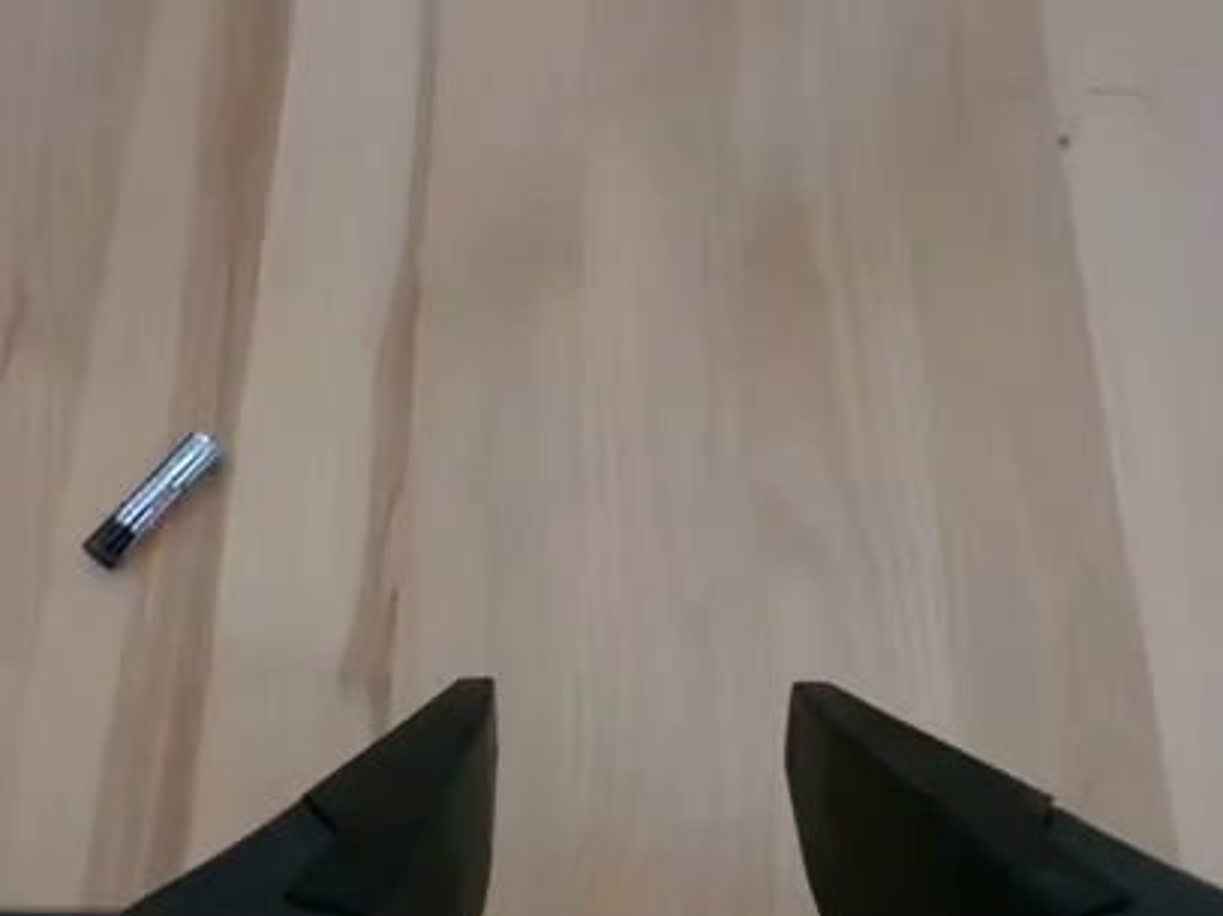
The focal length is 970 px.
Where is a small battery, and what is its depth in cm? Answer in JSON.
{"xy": [196, 454], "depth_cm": 25.7}
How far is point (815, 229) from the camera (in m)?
0.28
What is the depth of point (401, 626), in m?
0.25
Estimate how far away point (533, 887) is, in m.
0.23
